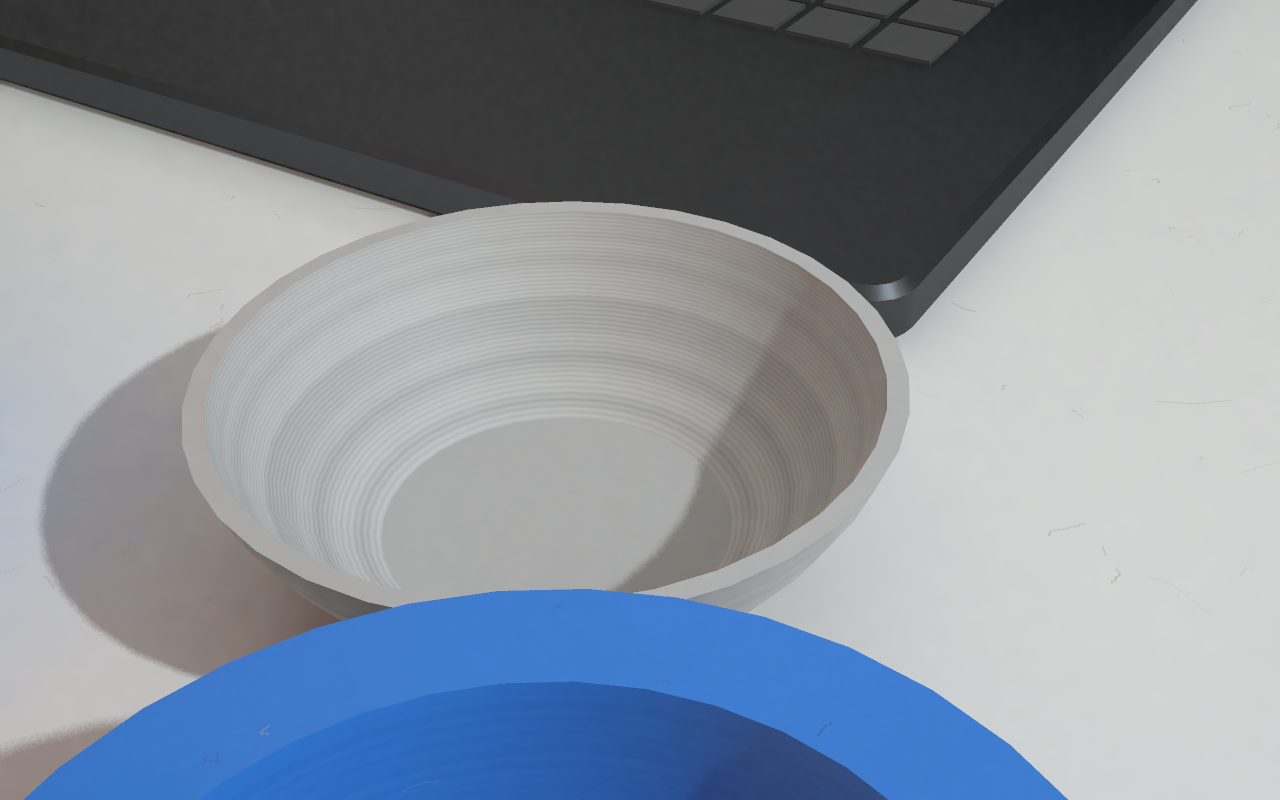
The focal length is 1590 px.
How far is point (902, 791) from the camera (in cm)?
13.4
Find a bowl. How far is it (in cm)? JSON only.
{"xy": [546, 410], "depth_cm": 25.4}
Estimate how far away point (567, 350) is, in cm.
25.7
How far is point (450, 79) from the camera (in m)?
0.341
